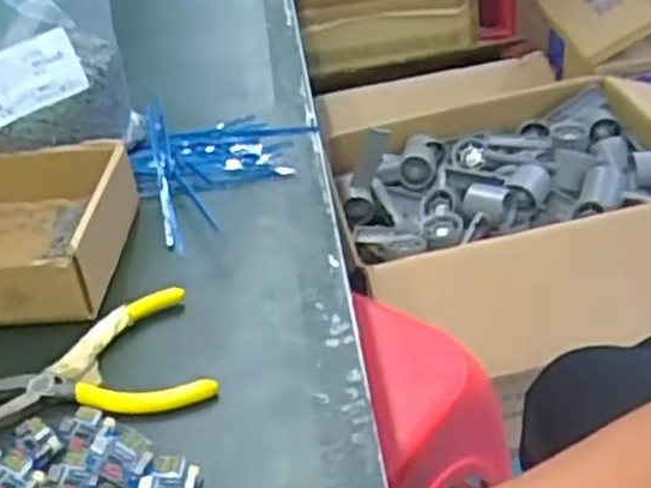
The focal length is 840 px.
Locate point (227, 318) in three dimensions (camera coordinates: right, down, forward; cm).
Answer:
(-6.2, 4.6, 53.7)

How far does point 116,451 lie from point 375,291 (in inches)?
28.72

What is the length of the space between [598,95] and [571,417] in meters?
0.829

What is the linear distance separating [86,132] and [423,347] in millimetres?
432

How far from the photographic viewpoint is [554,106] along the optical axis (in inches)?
54.77

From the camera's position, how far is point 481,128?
4.652 ft

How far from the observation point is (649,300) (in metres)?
1.250

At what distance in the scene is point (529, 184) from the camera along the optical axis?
1215mm

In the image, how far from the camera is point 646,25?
143.8cm

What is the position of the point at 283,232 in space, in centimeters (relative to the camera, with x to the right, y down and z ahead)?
(-3.0, -0.9, 60.5)

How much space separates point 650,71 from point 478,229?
0.516 metres

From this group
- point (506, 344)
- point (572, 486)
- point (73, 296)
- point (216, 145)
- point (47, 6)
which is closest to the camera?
point (572, 486)

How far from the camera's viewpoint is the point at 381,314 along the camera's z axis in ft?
3.046

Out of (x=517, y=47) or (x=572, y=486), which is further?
(x=517, y=47)

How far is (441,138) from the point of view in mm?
1408

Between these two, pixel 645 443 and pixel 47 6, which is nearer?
pixel 645 443

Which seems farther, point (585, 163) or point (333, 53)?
point (333, 53)

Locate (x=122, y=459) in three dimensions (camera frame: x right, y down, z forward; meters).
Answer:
(-0.103, 0.109, 0.441)

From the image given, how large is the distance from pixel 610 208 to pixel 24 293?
2.855ft

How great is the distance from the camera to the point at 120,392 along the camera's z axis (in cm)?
48.5

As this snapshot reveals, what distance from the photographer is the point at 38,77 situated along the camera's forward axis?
619 mm

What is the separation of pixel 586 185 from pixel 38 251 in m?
0.829

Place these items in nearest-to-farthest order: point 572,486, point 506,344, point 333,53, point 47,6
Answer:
1. point 572,486
2. point 47,6
3. point 506,344
4. point 333,53
